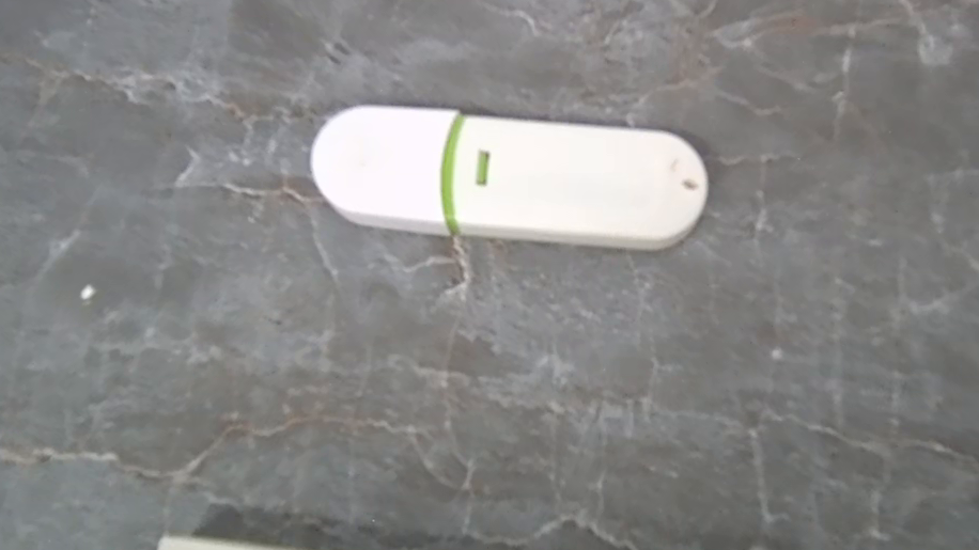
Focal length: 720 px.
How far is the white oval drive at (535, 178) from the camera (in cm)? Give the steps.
True size ≈ 6.0 cm
Opposite edges: (311, 161), (707, 192)
Size in the image = √((707 − 311)² + (192 − 161)²) = 397 px
Depth = focal length × true size ÷ size in the image = 720 × 6.0 ÷ 397 = 10.9 cm
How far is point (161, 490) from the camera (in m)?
0.106
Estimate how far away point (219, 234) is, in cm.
11.5
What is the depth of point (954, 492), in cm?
10.6
